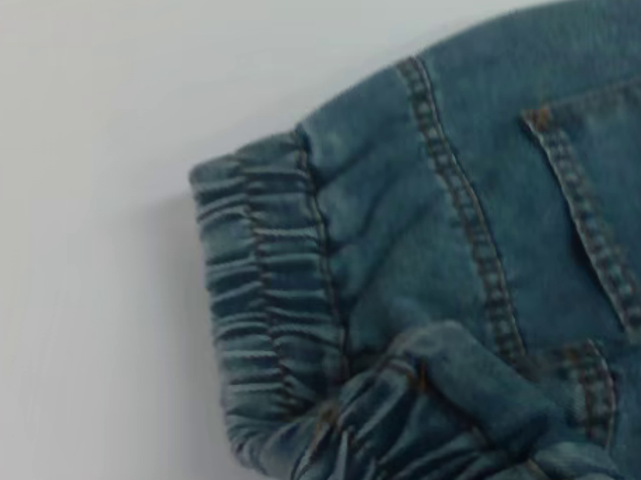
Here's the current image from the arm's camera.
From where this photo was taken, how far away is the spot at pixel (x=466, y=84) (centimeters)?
41.8 cm
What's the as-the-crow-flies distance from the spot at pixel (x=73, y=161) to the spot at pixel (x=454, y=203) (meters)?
0.191 m
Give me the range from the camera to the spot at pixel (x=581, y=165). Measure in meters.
0.393 m
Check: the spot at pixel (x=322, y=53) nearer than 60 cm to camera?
Yes
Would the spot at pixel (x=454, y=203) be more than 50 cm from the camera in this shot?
No
